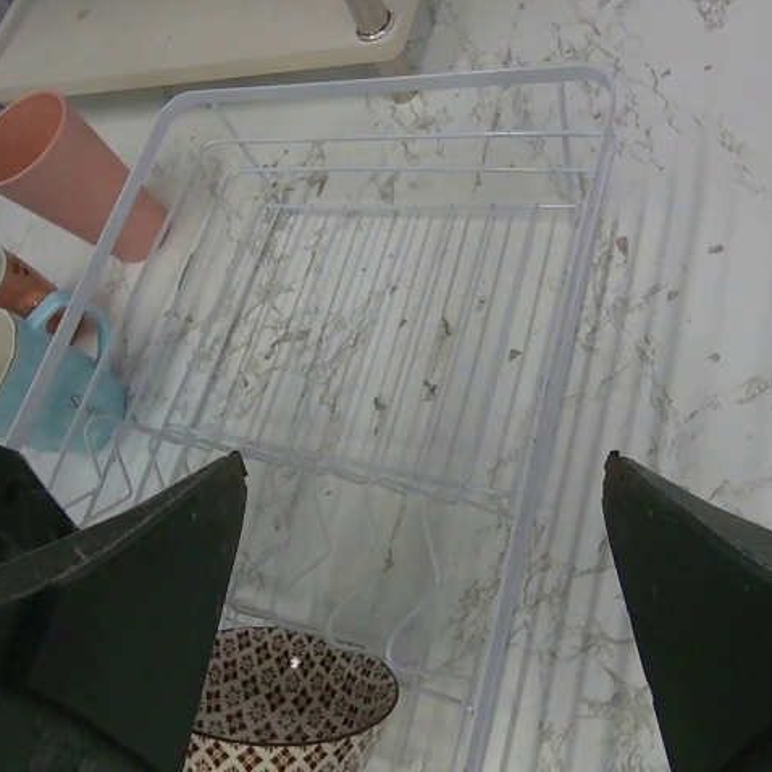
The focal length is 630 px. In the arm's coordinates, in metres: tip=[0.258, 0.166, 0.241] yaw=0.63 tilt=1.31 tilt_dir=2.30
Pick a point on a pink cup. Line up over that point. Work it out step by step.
Pink cup: pixel (62, 146)
Where the gripper would land: (565, 585)
Gap right in the picture ≈ -0.305 m
Gap up in the picture ≈ 0.298 m
Picture right, in the arm's axes = (cos(yaw), sin(yaw)) = (cos(0.63), sin(0.63)) = (0.808, 0.589)
Picture up, in the arm's axes = (-sin(yaw), cos(yaw)) = (-0.589, 0.808)
Move = gap right × picture right + gap up × picture up = -0.305 × (0.808, 0.589) + 0.298 × (-0.589, 0.808) = (-0.422, 0.061) m
New position = tip + move = (0.258, 0.166) + (-0.422, 0.061) = (-0.164, 0.227) m
Length of the move = √((-0.422)² + 0.061²) = 0.426 m
Already lined up (within 0.02 m)? 0.426 ≥ 0.02, so no
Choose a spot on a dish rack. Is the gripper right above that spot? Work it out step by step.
Dish rack: pixel (348, 312)
Where the gripper would land: (565, 585)
Gap right in the picture ≈ -0.137 m
Gap up in the picture ≈ 0.196 m
Picture right, in the arm's axes = (cos(yaw), sin(yaw)) = (cos(0.63), sin(0.63)) = (0.808, 0.589)
Picture up, in the arm's axes = (-sin(yaw), cos(yaw)) = (-0.589, 0.808)
Move = gap right × picture right + gap up × picture up = -0.137 × (0.808, 0.589) + 0.196 × (-0.589, 0.808) = (-0.226, 0.078) m
New position = tip + move = (0.258, 0.166) + (-0.226, 0.078) = (0.032, 0.244) m
Length of the move = √((-0.226)² + 0.078²) = 0.239 m
Lined up (within 0.02 m)? 0.239 ≥ 0.02, so no
